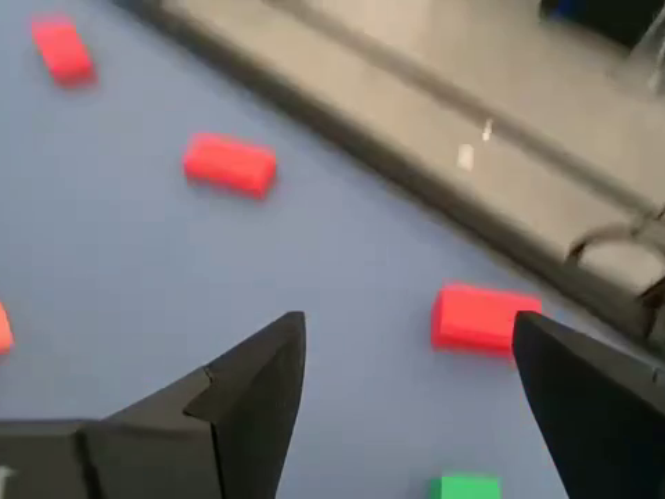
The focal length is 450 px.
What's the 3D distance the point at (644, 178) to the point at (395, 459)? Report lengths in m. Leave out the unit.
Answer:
1.711
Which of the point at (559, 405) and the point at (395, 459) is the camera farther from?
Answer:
point at (395, 459)
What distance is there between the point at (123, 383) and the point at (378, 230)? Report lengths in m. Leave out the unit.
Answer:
0.177
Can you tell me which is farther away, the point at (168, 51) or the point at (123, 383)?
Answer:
point at (168, 51)
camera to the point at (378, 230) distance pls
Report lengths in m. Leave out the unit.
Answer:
0.307
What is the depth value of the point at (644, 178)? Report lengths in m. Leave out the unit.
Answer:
1.510
